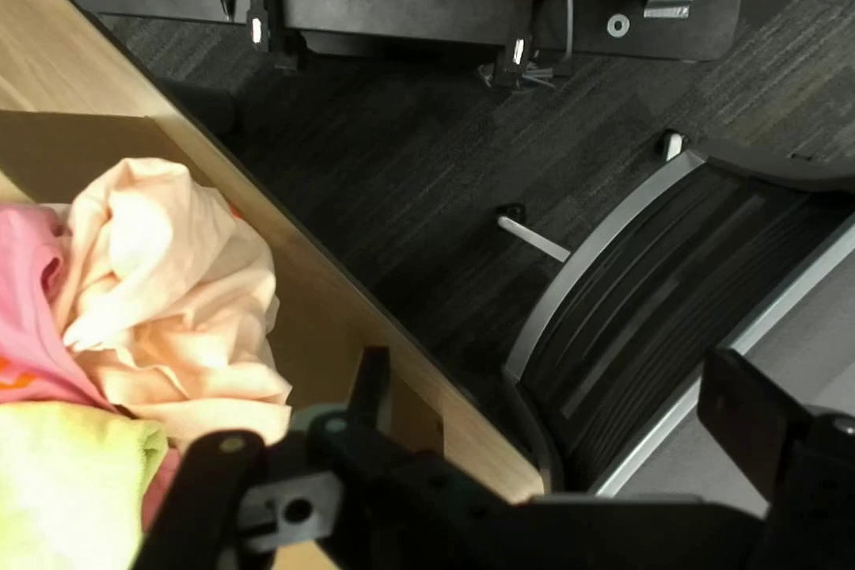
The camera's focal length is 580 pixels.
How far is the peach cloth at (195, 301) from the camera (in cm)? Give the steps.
Actual span: about 12.9 cm
Opposite edges: (56, 321), (274, 290)
Apparent span = sqrt((274 - 56)^2 + (321 - 290)^2) = 220 px
Distance from the camera = focal length * actual span / apparent span = 580 * 12.9 / 220 = 34.0 cm
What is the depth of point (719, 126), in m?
1.30
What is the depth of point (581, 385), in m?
0.75
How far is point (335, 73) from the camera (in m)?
1.28
